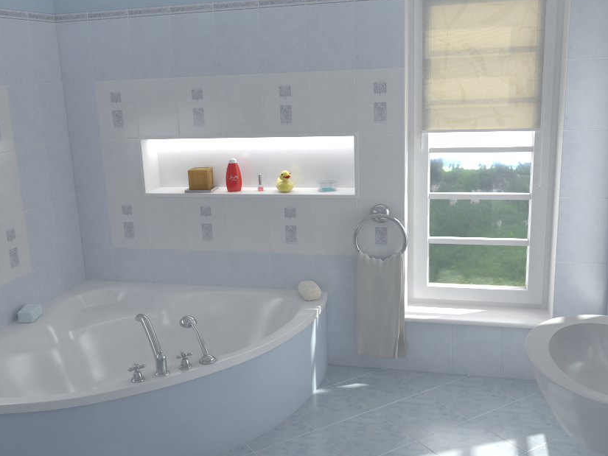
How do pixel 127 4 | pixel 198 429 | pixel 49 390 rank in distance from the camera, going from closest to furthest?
pixel 198 429 → pixel 49 390 → pixel 127 4

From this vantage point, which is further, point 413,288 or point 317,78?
point 413,288

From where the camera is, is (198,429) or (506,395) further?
(506,395)

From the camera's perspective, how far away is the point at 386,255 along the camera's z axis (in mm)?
3582

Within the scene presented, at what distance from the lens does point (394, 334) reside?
11.8 feet

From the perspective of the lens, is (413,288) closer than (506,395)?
No

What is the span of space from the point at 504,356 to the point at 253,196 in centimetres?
162

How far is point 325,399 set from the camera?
3418 mm

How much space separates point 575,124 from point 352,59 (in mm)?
1137

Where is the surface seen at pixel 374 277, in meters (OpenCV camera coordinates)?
(0.38, 0.27, 3.56)

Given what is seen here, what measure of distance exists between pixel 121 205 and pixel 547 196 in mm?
2407

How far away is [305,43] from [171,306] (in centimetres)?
164

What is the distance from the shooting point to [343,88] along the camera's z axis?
3417mm

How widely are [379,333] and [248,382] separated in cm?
93

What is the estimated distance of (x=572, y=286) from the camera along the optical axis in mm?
3394

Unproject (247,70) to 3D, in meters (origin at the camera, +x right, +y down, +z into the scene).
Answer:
(-0.31, -0.85, 3.51)

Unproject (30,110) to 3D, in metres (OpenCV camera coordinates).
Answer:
(-1.49, -0.64, 3.50)

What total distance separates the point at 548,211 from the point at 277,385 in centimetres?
171

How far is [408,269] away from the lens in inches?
149

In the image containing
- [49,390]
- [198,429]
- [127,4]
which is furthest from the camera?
[127,4]

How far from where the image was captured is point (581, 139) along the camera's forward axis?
322cm

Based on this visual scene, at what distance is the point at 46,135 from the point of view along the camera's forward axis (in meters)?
3.64

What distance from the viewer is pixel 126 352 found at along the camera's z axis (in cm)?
364
